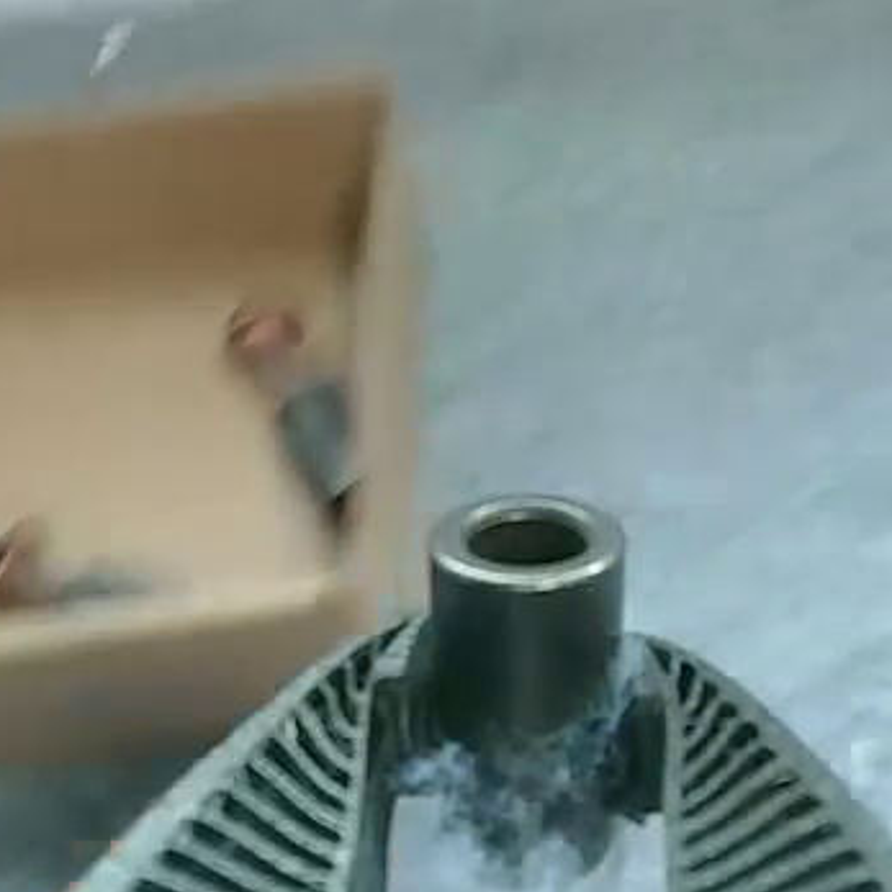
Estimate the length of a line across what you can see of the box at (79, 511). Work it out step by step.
Real span ≈ 16.3 cm
Edges: (79, 114), (79, 757)
Span in the image = 757 - 114 = 643 px
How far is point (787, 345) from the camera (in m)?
0.298
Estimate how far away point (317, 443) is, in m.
0.279
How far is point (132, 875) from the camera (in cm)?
8.3
